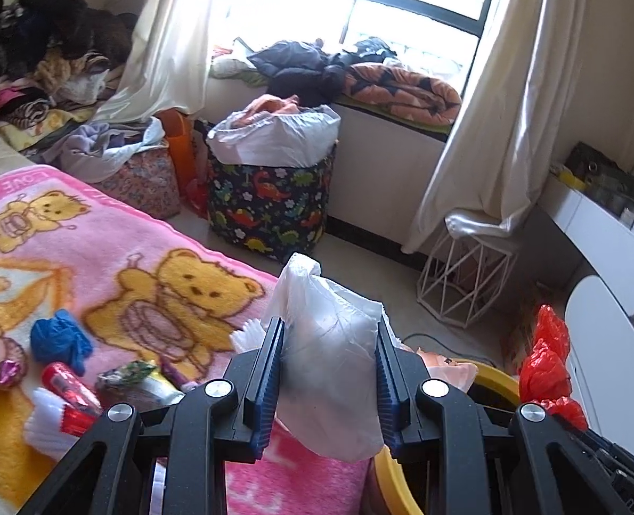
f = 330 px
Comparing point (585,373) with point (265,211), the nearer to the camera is point (585,373).
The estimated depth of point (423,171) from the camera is 1.37 m.
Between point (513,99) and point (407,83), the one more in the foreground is point (513,99).
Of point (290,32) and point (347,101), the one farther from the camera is point (290,32).
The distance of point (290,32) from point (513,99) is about 1.51 m.
